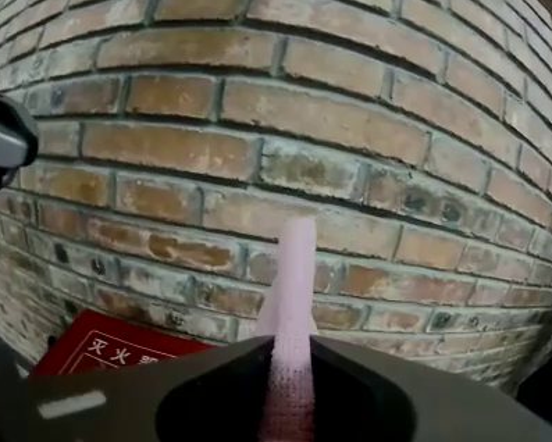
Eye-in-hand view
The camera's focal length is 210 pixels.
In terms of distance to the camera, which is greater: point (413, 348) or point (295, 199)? Point (413, 348).
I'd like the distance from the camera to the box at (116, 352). 21.4 cm, roughly.
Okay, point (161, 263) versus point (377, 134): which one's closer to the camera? It's point (377, 134).
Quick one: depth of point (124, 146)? Roughly 22.6 cm.
